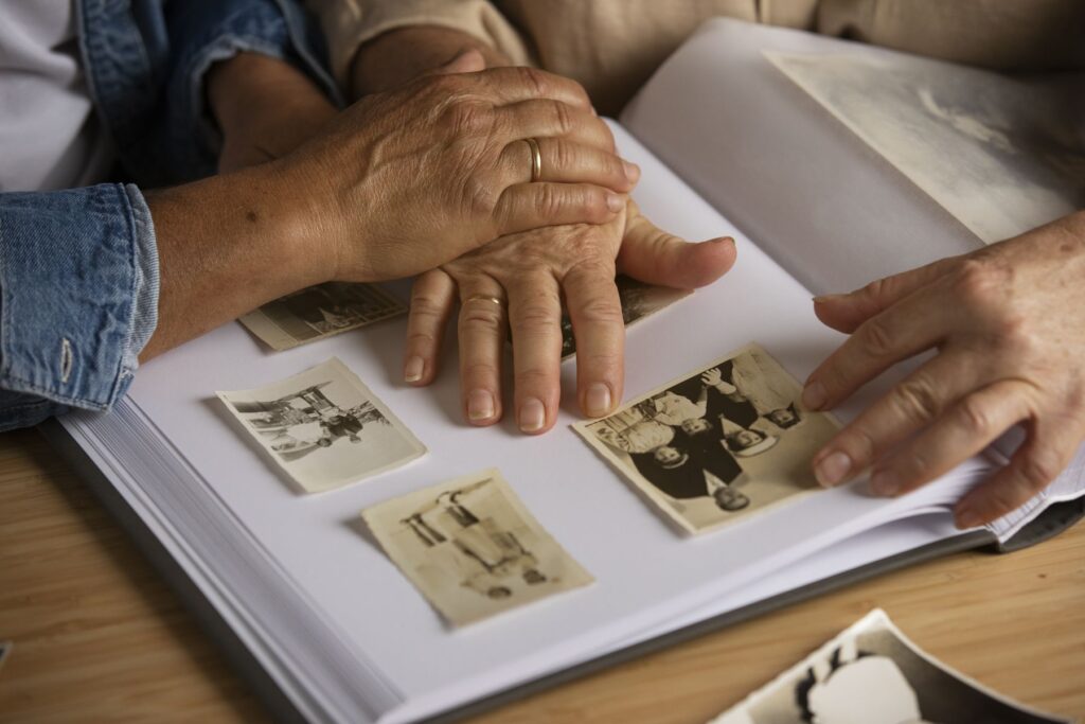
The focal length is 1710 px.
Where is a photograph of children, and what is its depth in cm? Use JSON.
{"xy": [716, 442], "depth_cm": 73.4}
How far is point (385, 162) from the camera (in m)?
0.823
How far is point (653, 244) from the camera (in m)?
0.832
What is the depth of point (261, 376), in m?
0.780
